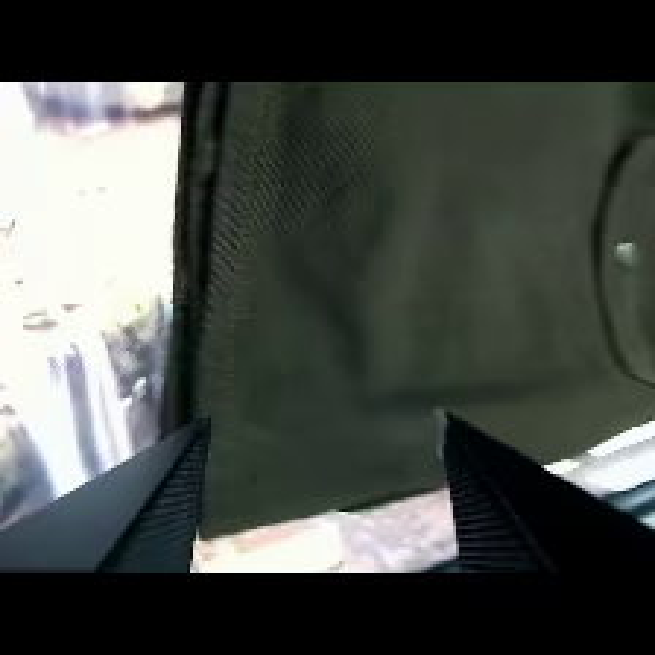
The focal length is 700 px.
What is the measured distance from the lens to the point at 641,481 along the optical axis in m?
0.44

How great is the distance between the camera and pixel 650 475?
17.31 inches

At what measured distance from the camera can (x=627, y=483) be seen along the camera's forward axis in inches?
16.96

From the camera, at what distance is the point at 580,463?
40.6cm

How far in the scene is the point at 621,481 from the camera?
42.8 cm
